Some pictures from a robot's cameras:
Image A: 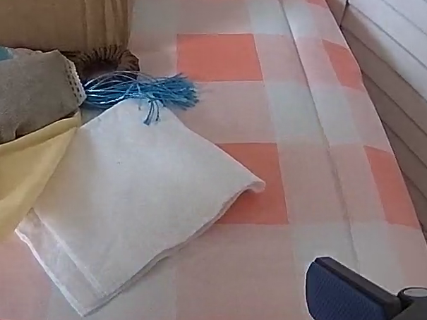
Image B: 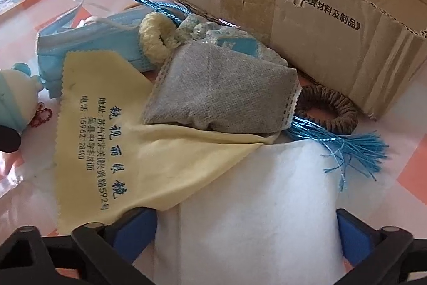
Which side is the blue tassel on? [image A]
left
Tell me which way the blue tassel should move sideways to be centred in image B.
left
